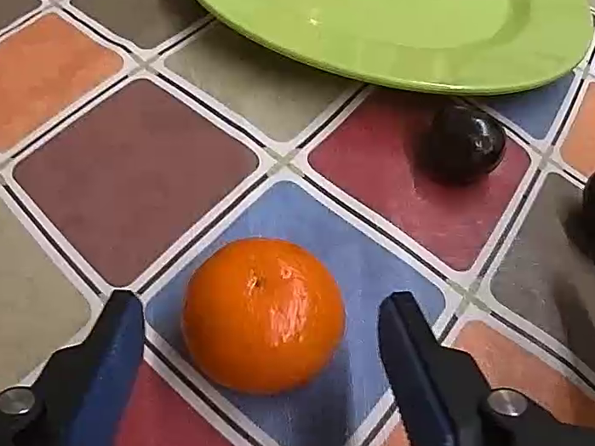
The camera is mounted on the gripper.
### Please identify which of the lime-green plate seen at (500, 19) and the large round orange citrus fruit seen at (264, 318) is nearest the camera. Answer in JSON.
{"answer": "large round orange citrus fruit"}

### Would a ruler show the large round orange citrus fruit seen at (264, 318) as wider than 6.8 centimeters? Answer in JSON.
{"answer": false}

